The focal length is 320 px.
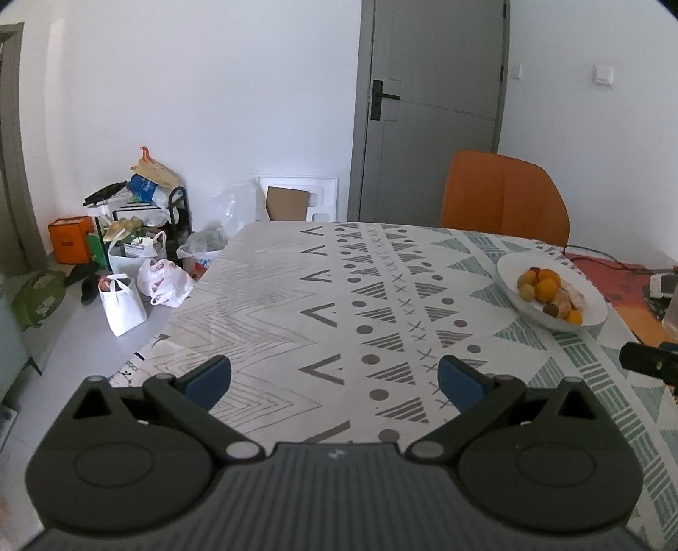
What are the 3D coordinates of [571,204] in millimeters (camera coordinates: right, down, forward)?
(1014, -339, 1054)

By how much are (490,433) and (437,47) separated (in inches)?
76.20

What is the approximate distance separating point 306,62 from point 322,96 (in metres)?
0.23

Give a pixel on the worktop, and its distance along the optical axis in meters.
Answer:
(296, 305), 0.392 meters

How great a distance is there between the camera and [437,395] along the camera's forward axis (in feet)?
0.94

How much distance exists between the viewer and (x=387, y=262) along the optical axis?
498 millimetres

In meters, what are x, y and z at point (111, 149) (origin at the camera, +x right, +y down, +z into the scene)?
(-1.493, -0.887, 1.552)

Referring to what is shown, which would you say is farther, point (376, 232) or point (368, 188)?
point (368, 188)

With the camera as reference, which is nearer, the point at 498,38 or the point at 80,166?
the point at 498,38

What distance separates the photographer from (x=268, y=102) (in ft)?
4.97

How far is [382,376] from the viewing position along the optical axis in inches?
12.07

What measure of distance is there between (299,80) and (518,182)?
1.26 m

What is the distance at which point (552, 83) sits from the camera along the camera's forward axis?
1.01m

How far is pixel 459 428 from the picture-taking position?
6.6cm

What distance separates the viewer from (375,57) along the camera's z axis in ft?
4.53

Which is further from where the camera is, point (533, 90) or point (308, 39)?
point (308, 39)

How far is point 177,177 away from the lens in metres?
1.70

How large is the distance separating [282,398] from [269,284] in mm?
196
